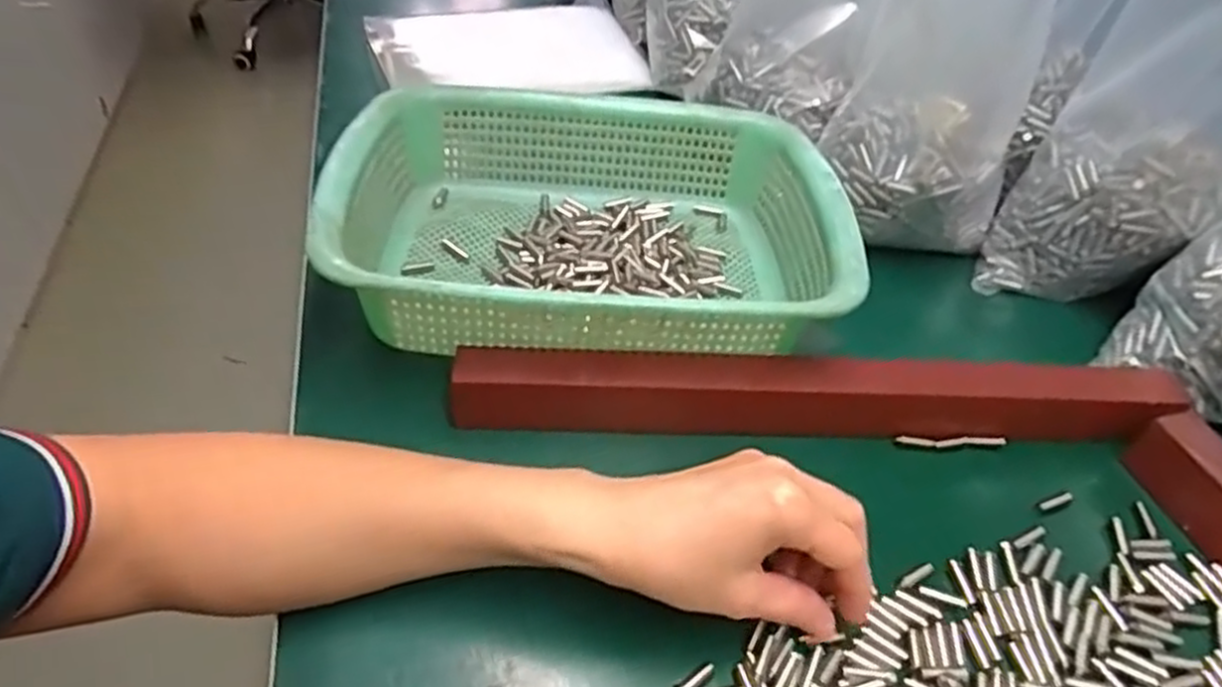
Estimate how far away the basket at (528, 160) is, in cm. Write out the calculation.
Edges: (308, 219), (857, 219)
Actual size: about 34.5 cm
Apparent size = 857 - 308 = 549 px
Focal length: about 750 px
Depth = focal length * actual size / apparent size = 750 * 34.5 / 549 = 47.1 cm
